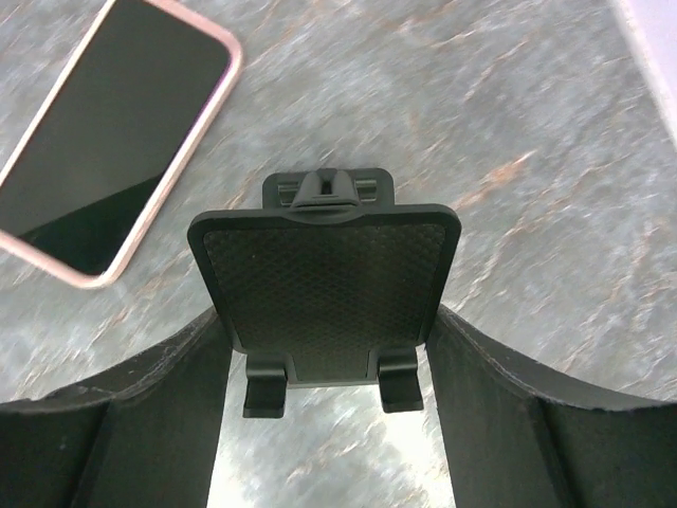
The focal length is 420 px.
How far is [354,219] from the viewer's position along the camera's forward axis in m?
0.104

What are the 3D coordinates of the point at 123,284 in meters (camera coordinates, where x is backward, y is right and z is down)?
(-0.222, -0.116, 0.016)

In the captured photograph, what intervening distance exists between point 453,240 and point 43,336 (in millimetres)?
222

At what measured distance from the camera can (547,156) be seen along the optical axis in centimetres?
24.1

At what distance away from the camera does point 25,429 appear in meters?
0.048

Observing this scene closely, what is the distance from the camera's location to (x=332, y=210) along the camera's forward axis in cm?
10.7

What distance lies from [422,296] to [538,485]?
62 mm

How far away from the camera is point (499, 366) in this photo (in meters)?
0.088

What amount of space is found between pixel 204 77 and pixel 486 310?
0.200 meters

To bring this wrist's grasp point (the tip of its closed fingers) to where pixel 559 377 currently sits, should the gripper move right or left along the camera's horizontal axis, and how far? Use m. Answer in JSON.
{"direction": "right", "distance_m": 0.047}

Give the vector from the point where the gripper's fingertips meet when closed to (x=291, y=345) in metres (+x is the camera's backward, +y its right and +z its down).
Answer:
(0.005, -0.014, 0.011)

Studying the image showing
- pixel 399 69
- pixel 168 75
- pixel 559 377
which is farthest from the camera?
pixel 399 69

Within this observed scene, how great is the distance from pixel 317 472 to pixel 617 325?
191 mm

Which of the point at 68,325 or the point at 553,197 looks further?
the point at 553,197

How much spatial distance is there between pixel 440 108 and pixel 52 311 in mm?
242

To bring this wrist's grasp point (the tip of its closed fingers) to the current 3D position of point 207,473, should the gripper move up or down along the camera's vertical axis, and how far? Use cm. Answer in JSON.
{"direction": "down", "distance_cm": 4.0}

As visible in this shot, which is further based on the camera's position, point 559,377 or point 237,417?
point 237,417

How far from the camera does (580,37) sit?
0.806 feet

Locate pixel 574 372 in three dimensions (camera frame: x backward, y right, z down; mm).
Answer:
(-236, 137, 67)

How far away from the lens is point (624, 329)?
0.239m

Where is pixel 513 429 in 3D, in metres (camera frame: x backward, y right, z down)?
(-0.077, 0.033, 0.033)

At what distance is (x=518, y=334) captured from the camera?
0.770ft

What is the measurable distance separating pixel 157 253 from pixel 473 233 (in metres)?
0.176

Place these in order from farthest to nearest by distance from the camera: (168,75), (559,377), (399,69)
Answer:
1. (399,69)
2. (168,75)
3. (559,377)

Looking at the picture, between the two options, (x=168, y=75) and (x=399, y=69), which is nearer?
(x=168, y=75)

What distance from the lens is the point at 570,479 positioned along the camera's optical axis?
0.206 ft

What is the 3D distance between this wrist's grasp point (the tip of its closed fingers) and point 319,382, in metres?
0.034
